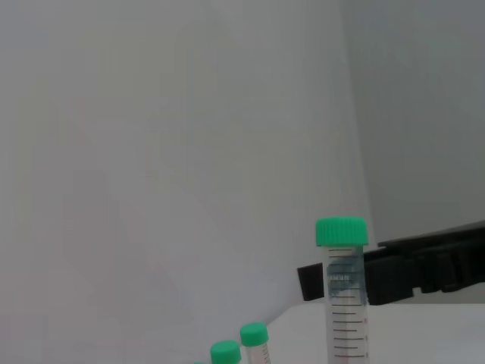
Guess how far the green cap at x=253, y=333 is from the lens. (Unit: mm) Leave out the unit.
358
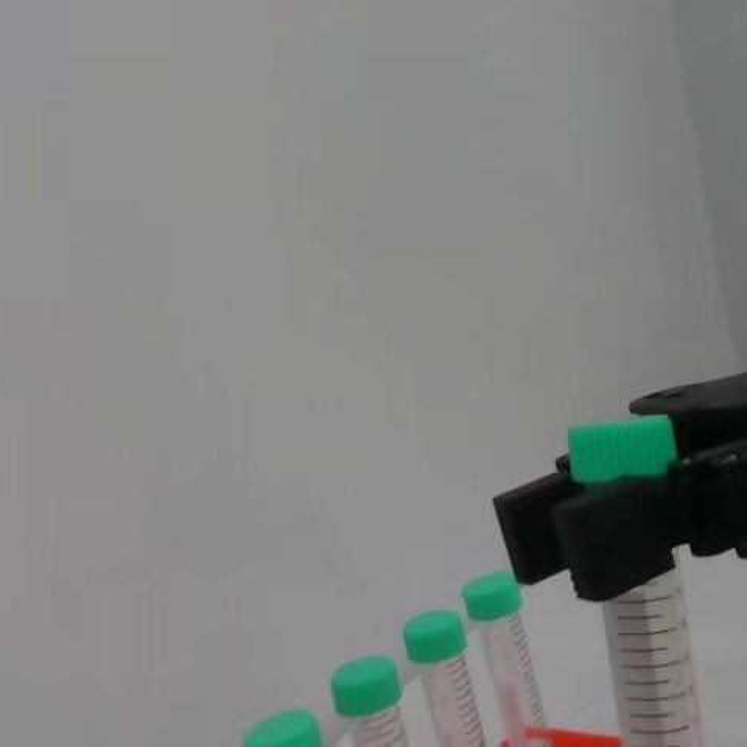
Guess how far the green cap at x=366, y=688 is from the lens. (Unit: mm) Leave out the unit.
301
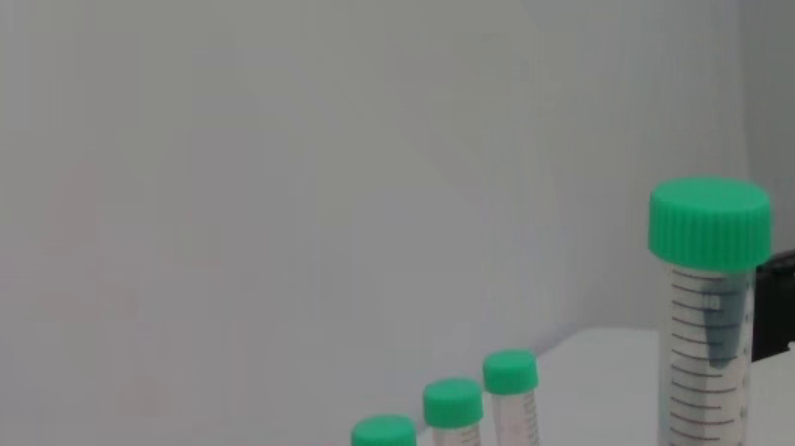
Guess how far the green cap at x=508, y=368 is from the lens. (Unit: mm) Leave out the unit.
357
